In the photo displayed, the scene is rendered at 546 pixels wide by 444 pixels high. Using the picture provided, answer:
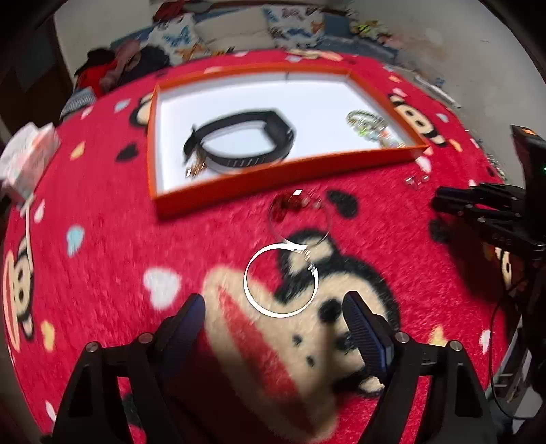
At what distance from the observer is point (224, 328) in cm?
12.3

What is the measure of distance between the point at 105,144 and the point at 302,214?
0.841ft

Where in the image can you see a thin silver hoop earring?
[247,283]

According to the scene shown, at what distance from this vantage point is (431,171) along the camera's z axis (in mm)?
211

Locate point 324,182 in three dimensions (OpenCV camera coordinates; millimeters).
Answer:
(45, -49, 178)

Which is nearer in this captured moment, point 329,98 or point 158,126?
point 158,126

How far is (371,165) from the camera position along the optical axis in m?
0.190

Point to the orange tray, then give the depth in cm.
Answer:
(273, 178), 15.4 cm

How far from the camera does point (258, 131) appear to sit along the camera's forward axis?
0.194 meters

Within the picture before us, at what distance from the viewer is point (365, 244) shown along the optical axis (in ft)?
0.510

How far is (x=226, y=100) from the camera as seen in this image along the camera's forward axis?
0.214 metres

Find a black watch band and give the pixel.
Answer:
(239, 143)

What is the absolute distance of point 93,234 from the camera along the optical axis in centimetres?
13.8

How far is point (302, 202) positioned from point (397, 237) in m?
0.090

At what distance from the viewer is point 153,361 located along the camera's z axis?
0.201 ft

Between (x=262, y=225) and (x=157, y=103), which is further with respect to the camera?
(x=157, y=103)

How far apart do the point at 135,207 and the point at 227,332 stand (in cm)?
12.8

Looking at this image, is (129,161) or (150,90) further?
(150,90)

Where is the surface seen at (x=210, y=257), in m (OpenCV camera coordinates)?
(-0.044, 0.014, 0.141)

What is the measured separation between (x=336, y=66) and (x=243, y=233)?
41.5 centimetres
